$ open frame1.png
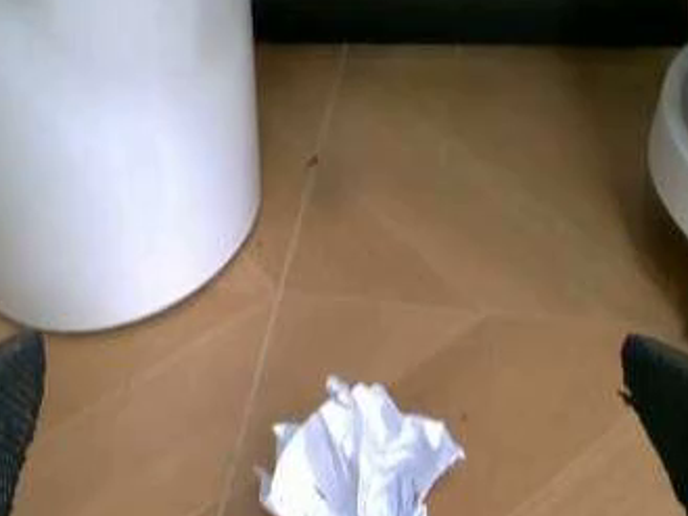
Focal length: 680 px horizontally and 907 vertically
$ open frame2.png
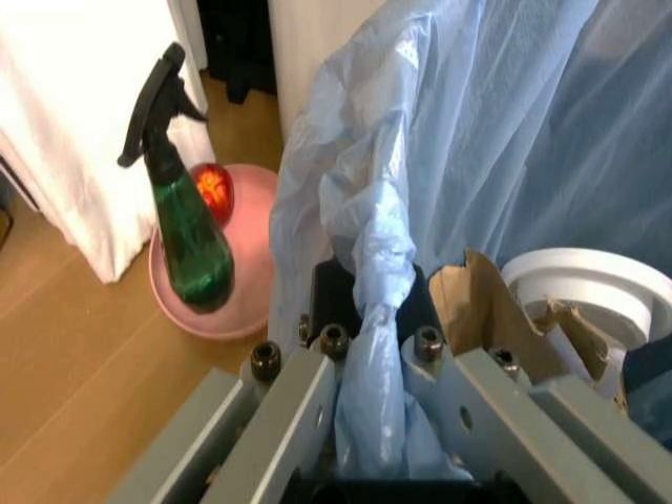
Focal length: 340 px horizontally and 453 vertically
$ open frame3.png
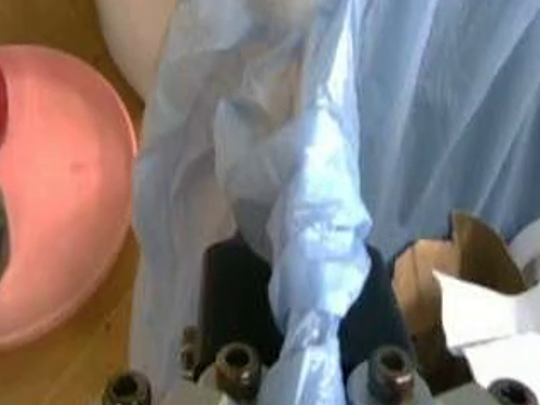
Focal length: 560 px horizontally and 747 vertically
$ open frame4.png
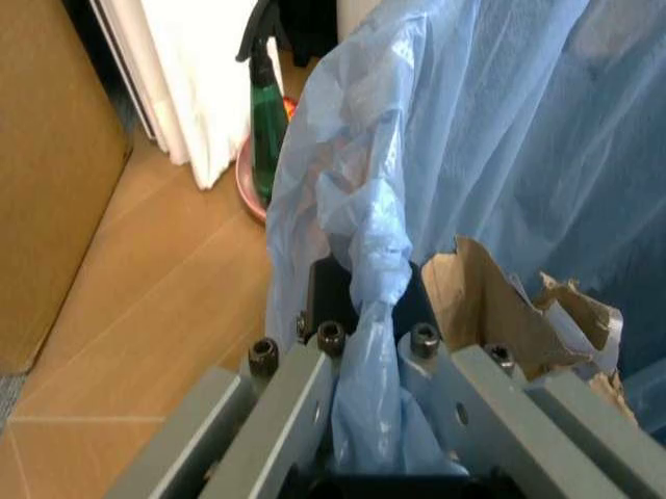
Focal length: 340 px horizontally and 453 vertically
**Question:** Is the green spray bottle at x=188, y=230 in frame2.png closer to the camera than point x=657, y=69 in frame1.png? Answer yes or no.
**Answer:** yes

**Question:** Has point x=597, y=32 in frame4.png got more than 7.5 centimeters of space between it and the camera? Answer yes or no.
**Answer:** yes

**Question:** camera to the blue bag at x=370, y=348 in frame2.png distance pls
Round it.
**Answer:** ~9 centimeters

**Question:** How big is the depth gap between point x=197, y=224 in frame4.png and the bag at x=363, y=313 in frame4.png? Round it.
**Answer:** ~45 centimeters

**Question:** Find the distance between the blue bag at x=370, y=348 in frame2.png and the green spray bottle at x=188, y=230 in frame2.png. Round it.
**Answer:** ~32 centimeters

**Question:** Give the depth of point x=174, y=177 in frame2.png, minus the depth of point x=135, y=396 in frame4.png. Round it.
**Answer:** -9 centimeters

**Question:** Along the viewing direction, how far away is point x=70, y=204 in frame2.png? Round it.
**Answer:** ~37 centimeters

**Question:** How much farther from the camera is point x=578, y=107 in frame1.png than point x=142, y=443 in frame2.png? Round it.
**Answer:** 53 centimeters

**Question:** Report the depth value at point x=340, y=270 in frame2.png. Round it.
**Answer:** ~12 centimeters

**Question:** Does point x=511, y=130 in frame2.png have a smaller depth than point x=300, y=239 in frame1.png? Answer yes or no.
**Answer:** yes

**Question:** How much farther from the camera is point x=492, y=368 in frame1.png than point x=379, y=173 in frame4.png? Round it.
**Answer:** 53 centimeters

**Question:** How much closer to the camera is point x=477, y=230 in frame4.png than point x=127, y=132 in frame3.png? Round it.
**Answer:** 23 centimeters

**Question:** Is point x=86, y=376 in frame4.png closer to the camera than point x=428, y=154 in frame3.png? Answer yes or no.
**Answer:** no

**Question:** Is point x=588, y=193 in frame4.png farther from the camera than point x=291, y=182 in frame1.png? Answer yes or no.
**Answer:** no

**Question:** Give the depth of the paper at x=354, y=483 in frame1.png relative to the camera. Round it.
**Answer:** ~49 centimeters

